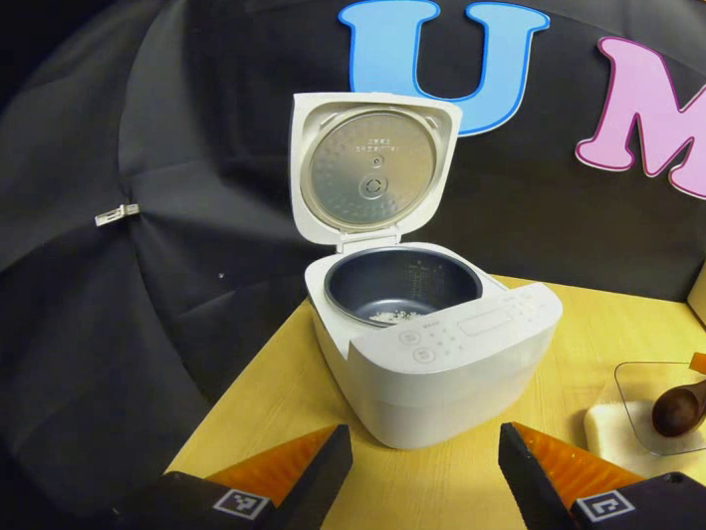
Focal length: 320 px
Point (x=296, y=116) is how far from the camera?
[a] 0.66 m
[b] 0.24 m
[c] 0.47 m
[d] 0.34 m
d
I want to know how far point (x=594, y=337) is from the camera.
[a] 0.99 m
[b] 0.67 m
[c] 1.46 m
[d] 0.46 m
d
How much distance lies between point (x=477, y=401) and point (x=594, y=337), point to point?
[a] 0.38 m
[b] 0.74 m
a
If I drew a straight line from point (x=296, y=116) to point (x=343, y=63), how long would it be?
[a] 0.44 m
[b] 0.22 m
b
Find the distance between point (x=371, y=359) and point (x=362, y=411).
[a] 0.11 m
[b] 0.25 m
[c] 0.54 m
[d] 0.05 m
a
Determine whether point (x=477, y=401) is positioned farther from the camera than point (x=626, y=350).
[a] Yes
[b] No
b
